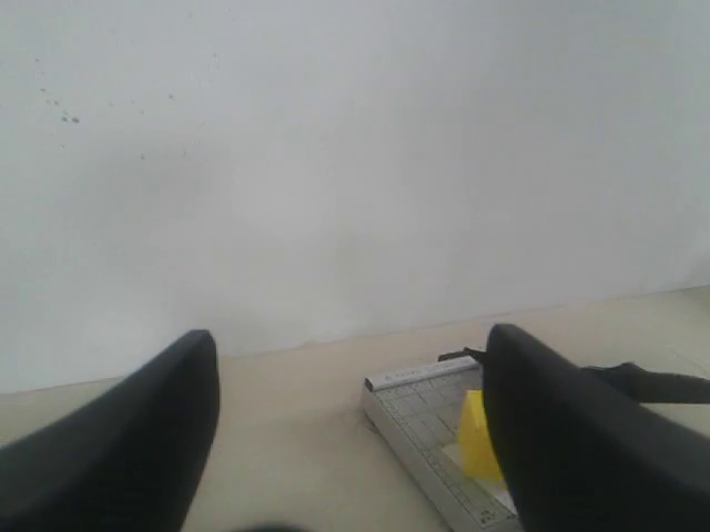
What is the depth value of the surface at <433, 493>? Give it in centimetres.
53.5 cm
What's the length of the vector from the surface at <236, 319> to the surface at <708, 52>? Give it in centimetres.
85.3 cm
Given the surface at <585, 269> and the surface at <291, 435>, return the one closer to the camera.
the surface at <291, 435>
